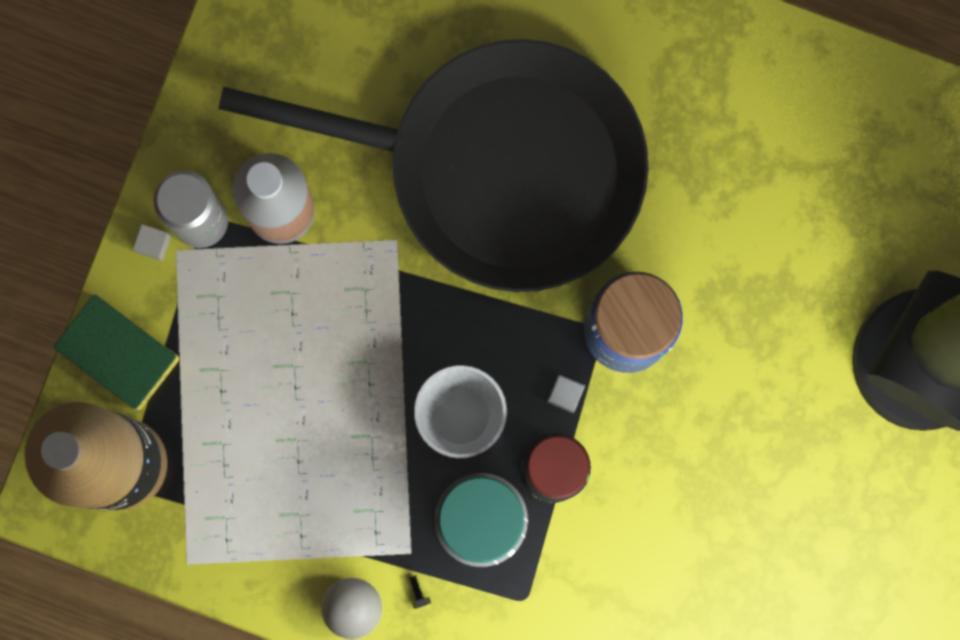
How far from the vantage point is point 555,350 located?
6.865ft

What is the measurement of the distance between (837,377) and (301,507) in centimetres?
52.1

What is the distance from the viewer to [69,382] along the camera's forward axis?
208.7 centimetres

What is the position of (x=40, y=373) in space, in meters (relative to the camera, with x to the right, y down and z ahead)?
(-0.544, 0.066, 2.733)

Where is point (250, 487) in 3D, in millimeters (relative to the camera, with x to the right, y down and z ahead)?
(-216, 158, 2077)

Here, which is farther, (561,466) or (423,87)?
(423,87)

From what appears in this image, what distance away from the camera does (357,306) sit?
209.5 cm

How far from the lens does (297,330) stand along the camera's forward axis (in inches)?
82.38

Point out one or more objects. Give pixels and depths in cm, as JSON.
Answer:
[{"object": "jar", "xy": [633, 322], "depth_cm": 195.3}, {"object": "ball", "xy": [351, 608], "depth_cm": 201.1}]

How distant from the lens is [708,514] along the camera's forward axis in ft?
6.82

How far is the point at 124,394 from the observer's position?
2059mm

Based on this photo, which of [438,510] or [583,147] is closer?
[438,510]

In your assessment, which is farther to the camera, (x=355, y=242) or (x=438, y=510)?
(x=355, y=242)

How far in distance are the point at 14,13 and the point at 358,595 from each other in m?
1.10

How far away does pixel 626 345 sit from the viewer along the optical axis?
1.95 m

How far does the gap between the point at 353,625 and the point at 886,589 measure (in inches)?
19.73

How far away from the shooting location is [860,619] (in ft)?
6.79

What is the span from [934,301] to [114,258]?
76.5 cm
